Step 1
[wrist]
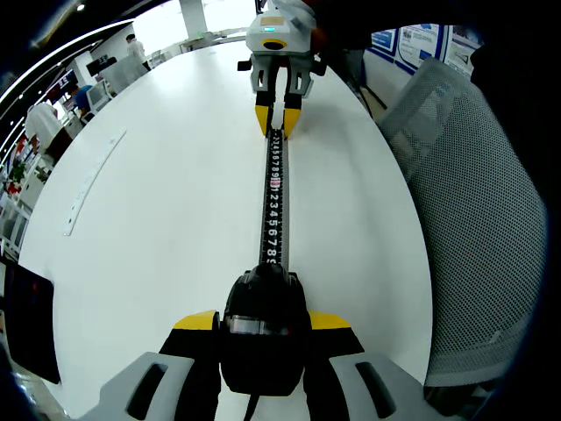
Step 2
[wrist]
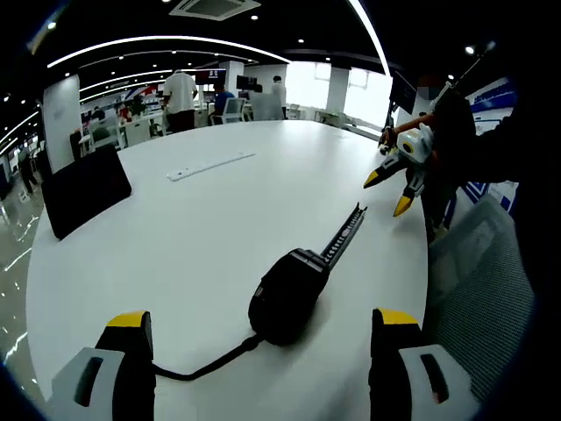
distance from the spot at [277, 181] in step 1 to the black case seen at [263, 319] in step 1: 0.17 meters
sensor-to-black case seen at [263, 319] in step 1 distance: 0.07 meters
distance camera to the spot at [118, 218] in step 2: 0.29 meters
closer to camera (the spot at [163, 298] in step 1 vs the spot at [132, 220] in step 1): the spot at [163, 298] in step 1
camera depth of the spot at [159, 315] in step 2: 0.17 meters
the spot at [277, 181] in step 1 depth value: 0.22 meters
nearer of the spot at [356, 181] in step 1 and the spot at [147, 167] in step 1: the spot at [356, 181] in step 1
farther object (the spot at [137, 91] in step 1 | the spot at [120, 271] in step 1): the spot at [137, 91] in step 1
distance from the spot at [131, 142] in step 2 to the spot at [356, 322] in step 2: 3.60 meters
